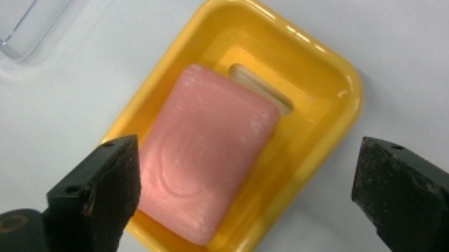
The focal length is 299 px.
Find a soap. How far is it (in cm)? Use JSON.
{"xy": [204, 162], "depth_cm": 13.7}
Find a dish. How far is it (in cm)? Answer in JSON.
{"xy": [320, 111], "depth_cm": 15.6}
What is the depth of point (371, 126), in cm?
16.7
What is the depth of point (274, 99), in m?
0.166
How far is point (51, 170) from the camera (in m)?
0.194
